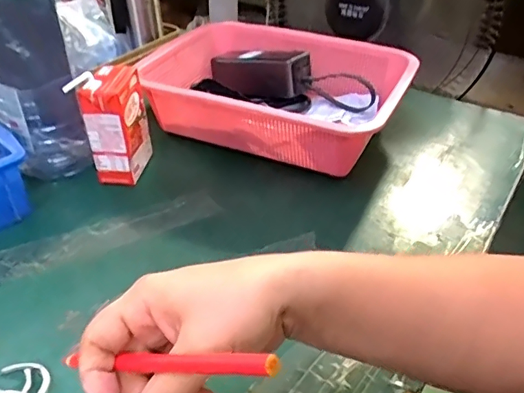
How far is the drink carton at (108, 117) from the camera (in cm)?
53.7
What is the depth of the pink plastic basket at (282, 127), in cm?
62.8
